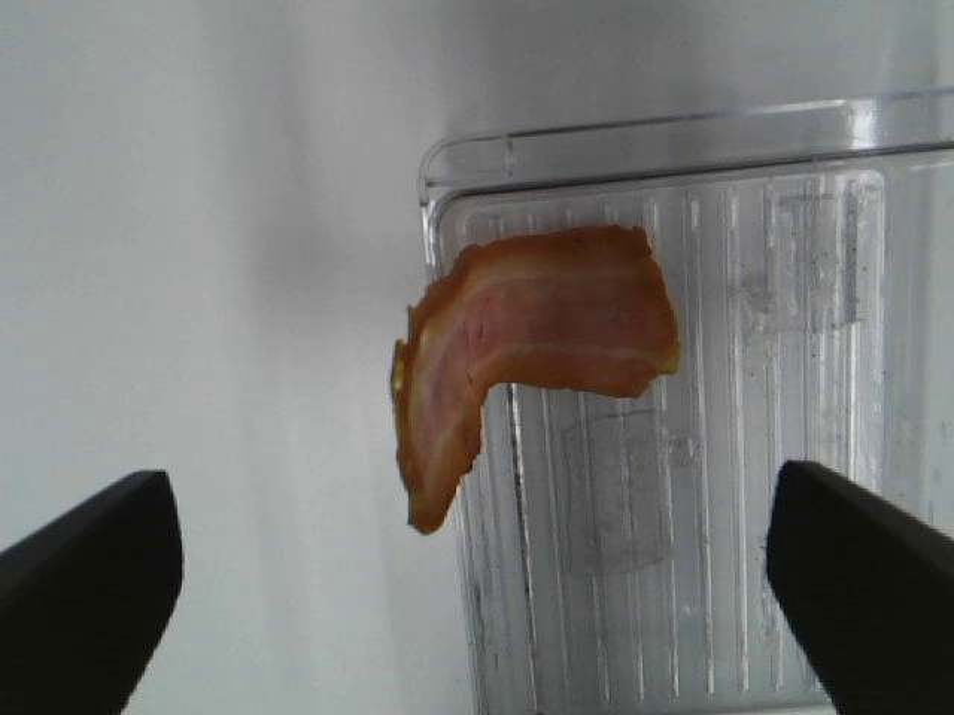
> Are you pointing at the strip closely enough that the miss is under 0.6 in?
(A) Yes
(B) No
B
> How far to go forward till I'm level with the strip?
(A) 1.9 in
(B) 3.8 in
B
